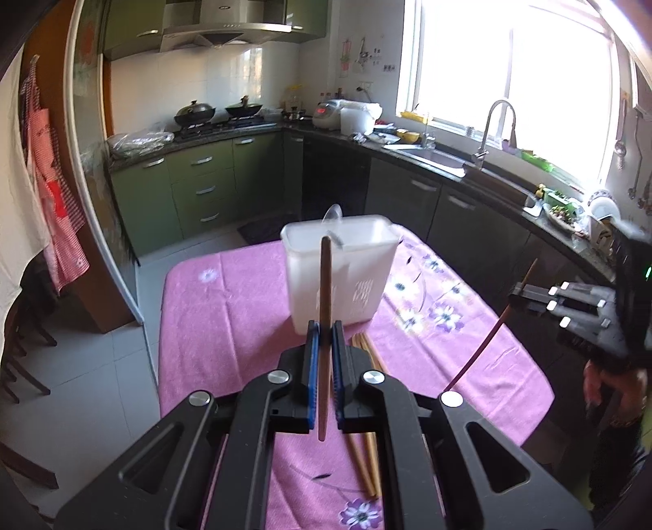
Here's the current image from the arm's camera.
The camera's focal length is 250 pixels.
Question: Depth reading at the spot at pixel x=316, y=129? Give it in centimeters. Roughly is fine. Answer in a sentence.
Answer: The camera sees the spot at pixel x=316, y=129 at a depth of 151 centimeters.

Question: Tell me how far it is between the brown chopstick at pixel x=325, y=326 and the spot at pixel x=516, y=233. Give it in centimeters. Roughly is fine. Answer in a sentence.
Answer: A string stretched from the brown chopstick at pixel x=325, y=326 to the spot at pixel x=516, y=233 would measure 91 centimeters.

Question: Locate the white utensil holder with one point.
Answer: x=338, y=277

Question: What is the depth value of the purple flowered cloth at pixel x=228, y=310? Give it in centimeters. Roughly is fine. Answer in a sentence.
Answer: The depth at the purple flowered cloth at pixel x=228, y=310 is 40 centimeters.

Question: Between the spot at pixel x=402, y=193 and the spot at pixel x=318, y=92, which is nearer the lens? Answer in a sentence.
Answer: Of the spot at pixel x=318, y=92 and the spot at pixel x=402, y=193, the lower depth value goes to the spot at pixel x=402, y=193.

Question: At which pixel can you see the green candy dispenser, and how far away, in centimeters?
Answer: I don't see any green candy dispenser in this image.

